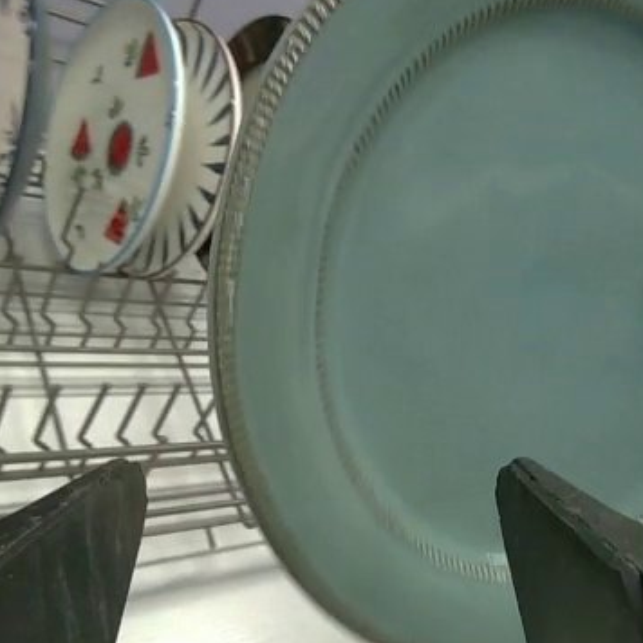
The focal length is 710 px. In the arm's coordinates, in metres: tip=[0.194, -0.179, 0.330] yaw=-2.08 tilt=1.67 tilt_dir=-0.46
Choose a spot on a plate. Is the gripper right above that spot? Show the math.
Plate: pixel (526, 277)
Spot straight below the gripper: (275, 525)
Error right in the image: about 0.052 m
Error up in the image: about 0.076 m
Image right, in the arm's axes = (cos(yaw), sin(yaw)) = (cos(-2.08), sin(-2.08)) = (-0.487, -0.873)
Image up, in the arm's axes = (-sin(yaw), cos(yaw)) = (0.873, -0.487)
Move = error right * image right + error up * image up = 0.052 * (-0.487, -0.873) + 0.076 * (0.873, -0.487) = (0.041, -0.082) m
Goal = tip + move = (0.194, -0.179) + (0.041, -0.082) = (0.235, -0.261) m
Distance to move = sqrt(0.041^2 + (-0.082)^2) = 0.092 m
Lined up (within 0.02 m)? 0.092 >= 0.02, so no
